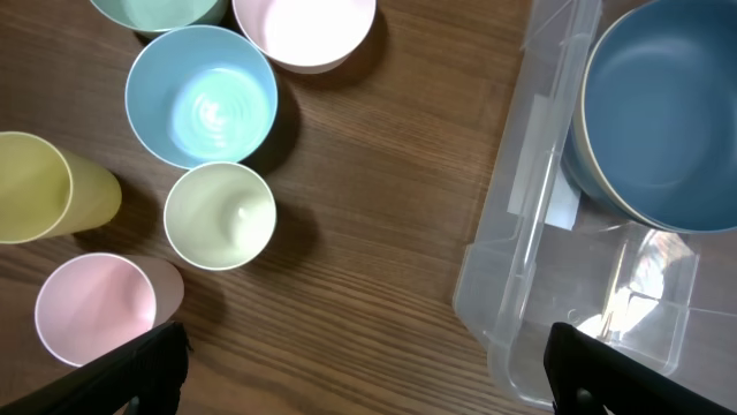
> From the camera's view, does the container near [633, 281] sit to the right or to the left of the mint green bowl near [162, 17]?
Right.
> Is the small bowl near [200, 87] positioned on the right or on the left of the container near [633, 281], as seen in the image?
Left.
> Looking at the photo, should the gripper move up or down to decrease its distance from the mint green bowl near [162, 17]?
Up.
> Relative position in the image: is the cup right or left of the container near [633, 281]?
Left.
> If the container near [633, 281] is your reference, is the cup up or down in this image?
Up.
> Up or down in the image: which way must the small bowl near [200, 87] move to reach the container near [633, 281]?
Down.
